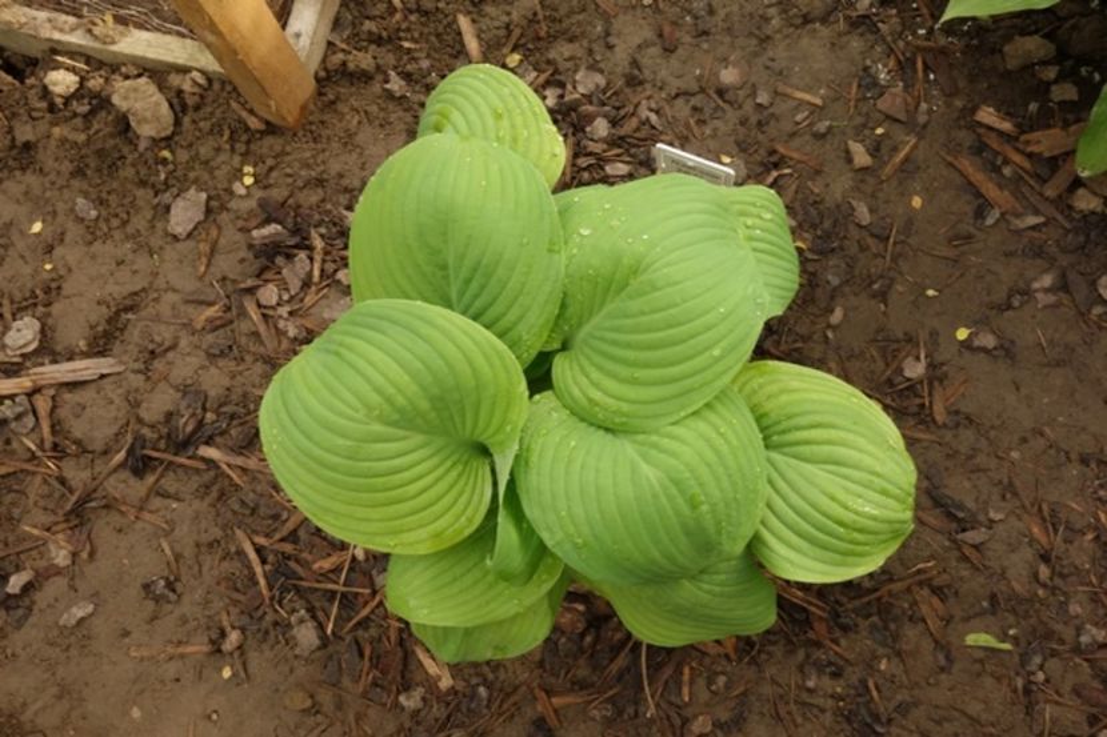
At what distance from the camera does the dry stick located at x=339, y=593 appear? Answer in a sentence.

Relative to the camera, the dry stick located at x=339, y=593 sits at a depth of 1.27 m.

Please compare the spot at pixel x=428, y=515 and the wood chip located at x=984, y=184 and say which is nearer to the camera. Answer in a sentence.

In this photo, of the spot at pixel x=428, y=515 and the wood chip located at x=984, y=184, the one closer to the camera is the spot at pixel x=428, y=515.

Tell me the distance between the camera and the spot at pixel x=880, y=504. Answer in a sentence.

The spot at pixel x=880, y=504 appears at a camera distance of 1.05 m.

Along the viewing direction, how far away is the hosta plant located at x=575, y=396? Answer in a sentence.

Measured from the camera, the hosta plant located at x=575, y=396 is 1.04 m away.

